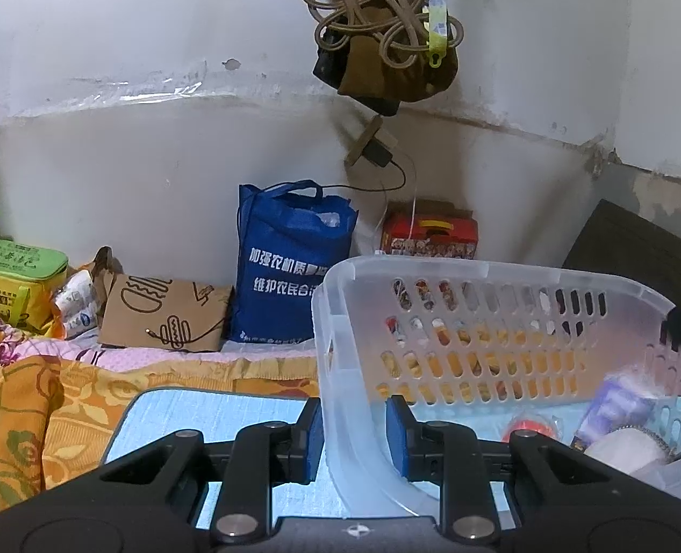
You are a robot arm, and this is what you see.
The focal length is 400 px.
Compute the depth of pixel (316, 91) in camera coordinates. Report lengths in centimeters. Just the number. 81.9
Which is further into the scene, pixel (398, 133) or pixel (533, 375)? pixel (398, 133)
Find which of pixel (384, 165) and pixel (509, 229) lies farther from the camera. pixel (509, 229)
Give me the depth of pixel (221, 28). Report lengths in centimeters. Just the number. 70.9
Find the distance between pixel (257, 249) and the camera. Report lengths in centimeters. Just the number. 81.5
